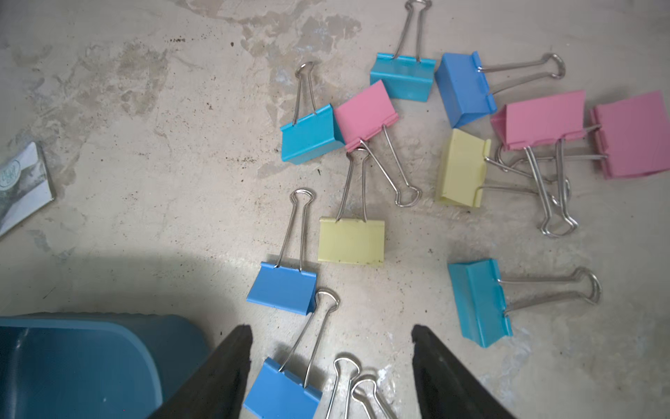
On which side of the gripper's jaws does the binder clips at (351, 239) appear in the photo, left or right? Answer: right
If the goal is alignment with the blue clip at (282, 394), is the correct sideways move for the gripper right or left? Answer: left
Vertical direction only, in the image: which way is the binder clips at (351, 239) from the blue clip at (282, 394), up or down? Answer: up
Will the fingertips stop short of the blue clip at (282, 394) if the gripper is pushed forward 70 mm? Answer yes or no. Answer: no
